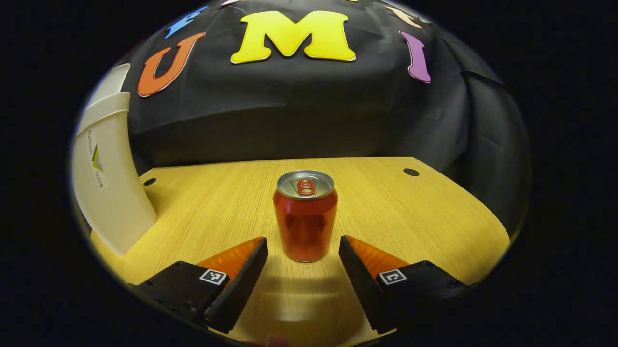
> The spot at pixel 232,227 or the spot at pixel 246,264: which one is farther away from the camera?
the spot at pixel 232,227
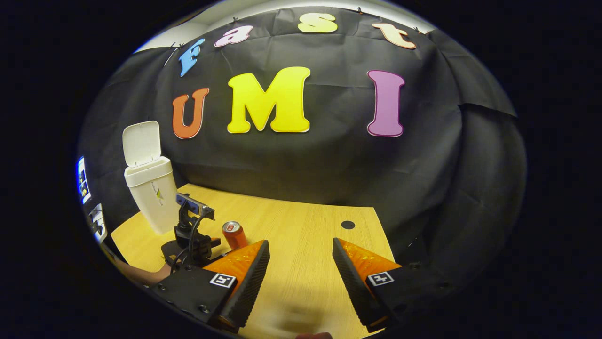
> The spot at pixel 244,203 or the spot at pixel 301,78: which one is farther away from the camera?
the spot at pixel 244,203
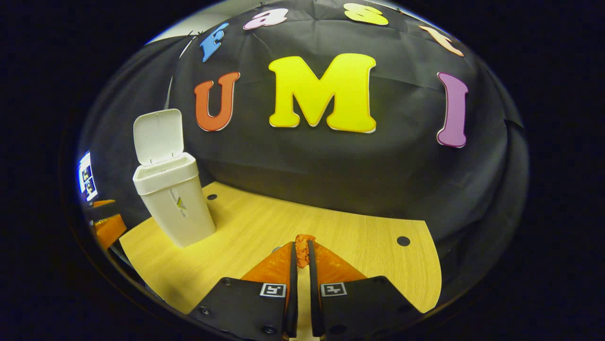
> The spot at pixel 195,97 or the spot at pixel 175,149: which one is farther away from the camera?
the spot at pixel 195,97
